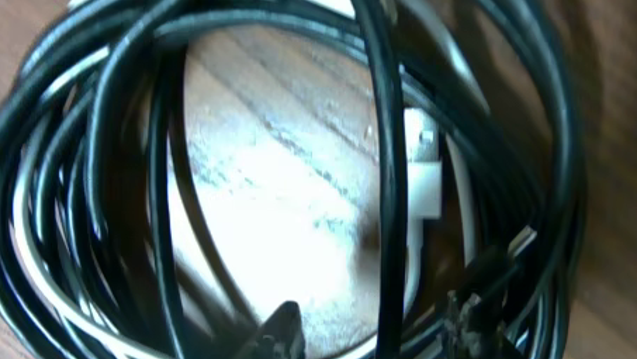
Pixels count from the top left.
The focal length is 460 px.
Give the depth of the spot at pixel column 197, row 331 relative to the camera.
About 13.6 cm.

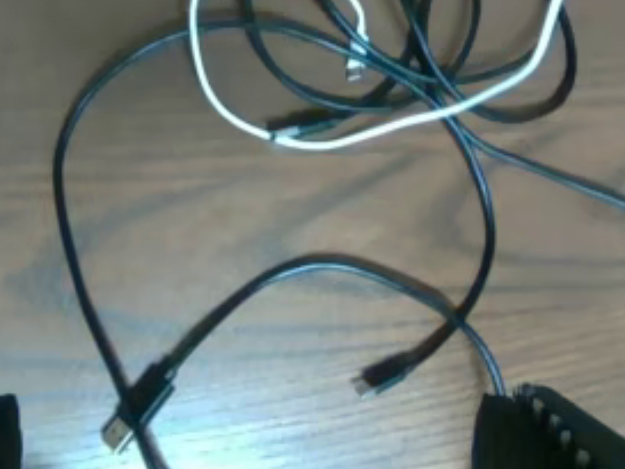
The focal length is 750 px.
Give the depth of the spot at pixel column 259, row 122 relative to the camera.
About 38.2 cm.

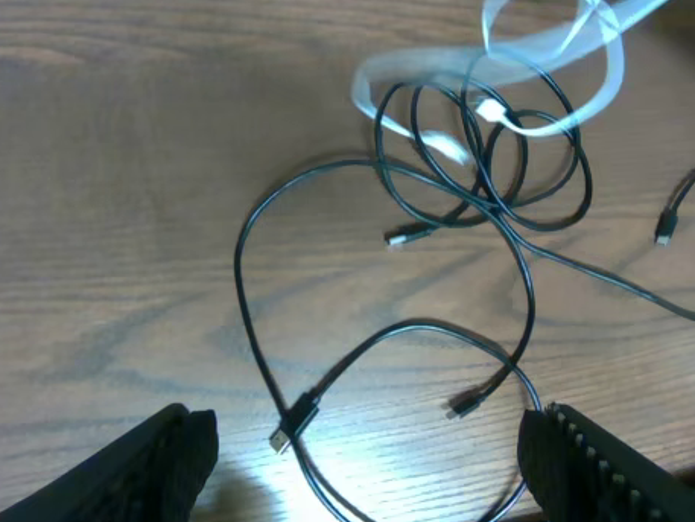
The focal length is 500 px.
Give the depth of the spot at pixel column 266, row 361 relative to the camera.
About 35.3 cm.

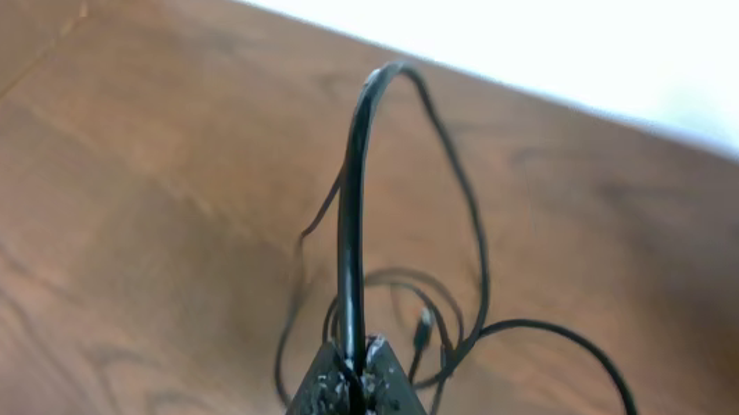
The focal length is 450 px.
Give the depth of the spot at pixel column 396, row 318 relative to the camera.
About 49.8 cm.

